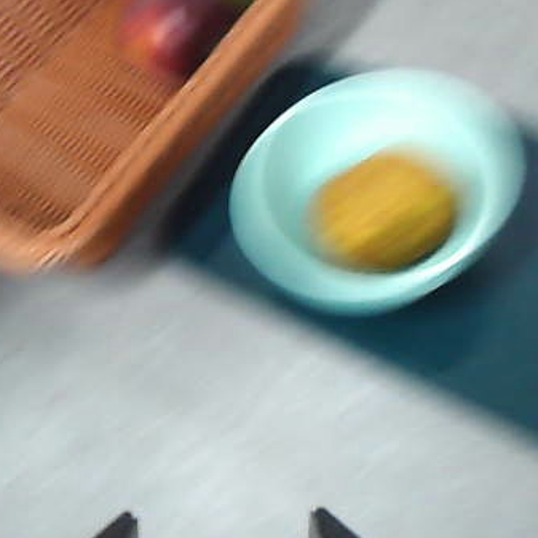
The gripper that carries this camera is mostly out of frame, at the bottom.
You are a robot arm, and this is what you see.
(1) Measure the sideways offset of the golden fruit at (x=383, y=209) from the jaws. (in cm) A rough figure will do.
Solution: 8 cm right.
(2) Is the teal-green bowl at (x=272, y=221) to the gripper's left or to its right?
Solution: Right.
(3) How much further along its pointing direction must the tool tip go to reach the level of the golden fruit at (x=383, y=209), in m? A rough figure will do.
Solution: 0.25 m.
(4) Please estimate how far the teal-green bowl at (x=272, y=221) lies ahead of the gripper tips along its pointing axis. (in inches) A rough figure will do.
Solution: 10 in.
